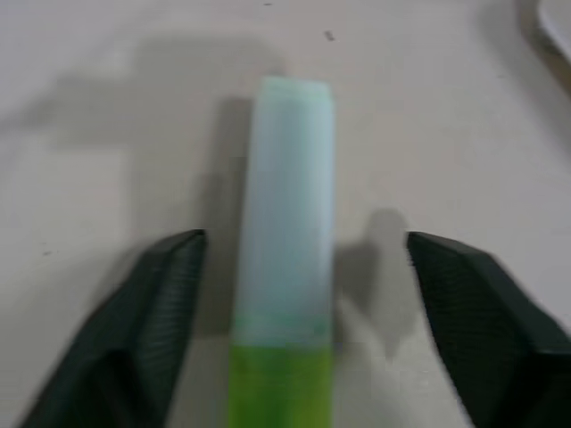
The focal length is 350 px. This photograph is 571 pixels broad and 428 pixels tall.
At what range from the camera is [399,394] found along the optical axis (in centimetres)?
9.6

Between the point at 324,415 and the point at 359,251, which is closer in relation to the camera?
the point at 324,415

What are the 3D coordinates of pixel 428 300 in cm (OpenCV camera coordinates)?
(3.6, 2.2, 8.9)

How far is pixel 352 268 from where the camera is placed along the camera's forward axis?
108 millimetres

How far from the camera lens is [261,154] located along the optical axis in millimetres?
98

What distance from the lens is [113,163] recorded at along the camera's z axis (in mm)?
111

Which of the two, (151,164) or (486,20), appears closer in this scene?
(151,164)

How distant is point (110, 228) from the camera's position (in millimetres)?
104

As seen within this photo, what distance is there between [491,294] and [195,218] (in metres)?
0.080

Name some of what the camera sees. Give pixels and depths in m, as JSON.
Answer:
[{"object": "light green marker", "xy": [287, 259], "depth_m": 0.088}]

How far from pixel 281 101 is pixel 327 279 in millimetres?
53

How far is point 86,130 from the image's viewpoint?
11.3 cm

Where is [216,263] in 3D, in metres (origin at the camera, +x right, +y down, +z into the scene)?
(-0.020, 0.014, 0.104)

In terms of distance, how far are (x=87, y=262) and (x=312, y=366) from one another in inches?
2.70

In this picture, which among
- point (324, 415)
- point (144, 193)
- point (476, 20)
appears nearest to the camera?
point (324, 415)

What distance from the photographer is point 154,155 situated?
0.370 feet

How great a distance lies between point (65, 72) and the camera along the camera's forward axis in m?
0.119
